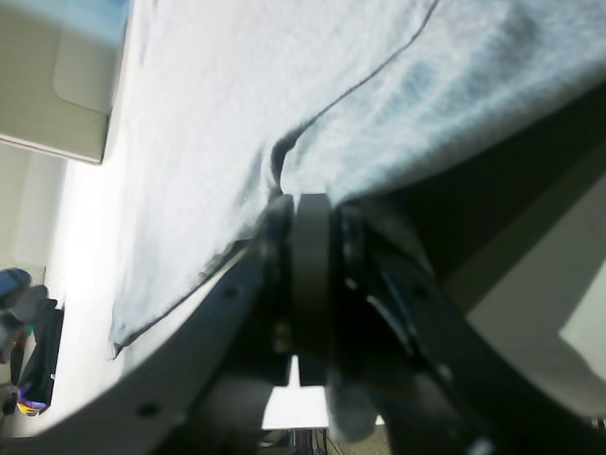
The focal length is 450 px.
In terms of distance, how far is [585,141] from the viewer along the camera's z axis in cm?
13.3

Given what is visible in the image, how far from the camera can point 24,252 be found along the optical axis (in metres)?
1.658

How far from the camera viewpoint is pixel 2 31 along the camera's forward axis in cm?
88.9

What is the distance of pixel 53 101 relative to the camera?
2.988ft

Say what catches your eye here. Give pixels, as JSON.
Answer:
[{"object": "cloth", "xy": [320, 56]}]

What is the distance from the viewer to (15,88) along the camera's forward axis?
0.885 m

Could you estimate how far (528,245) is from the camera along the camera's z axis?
141mm

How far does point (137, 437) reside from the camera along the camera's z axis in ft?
0.178
